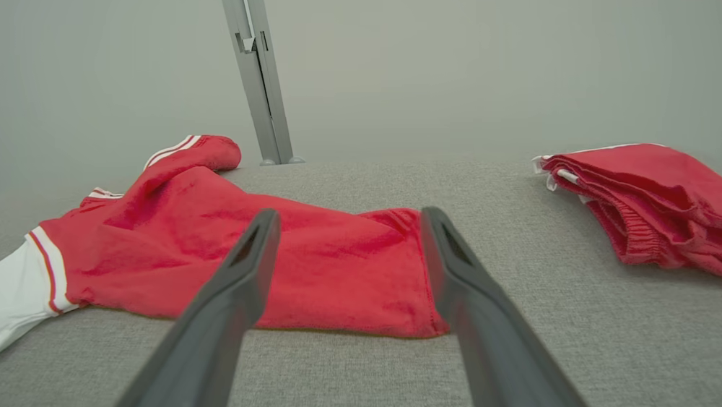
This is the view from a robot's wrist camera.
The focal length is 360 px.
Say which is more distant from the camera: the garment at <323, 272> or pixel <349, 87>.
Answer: pixel <349, 87>
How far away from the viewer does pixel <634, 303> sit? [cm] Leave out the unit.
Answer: 23.4
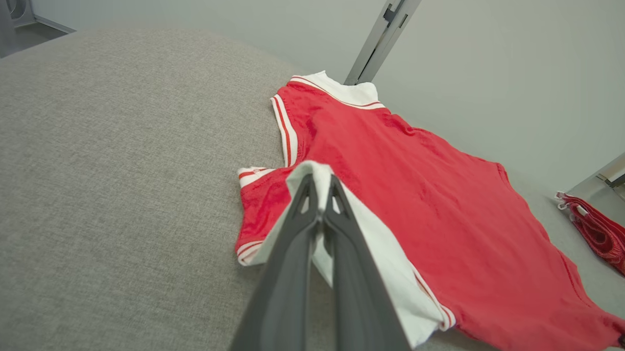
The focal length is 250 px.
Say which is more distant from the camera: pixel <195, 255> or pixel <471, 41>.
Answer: pixel <471, 41>
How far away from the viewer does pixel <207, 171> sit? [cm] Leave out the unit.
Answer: 20.4
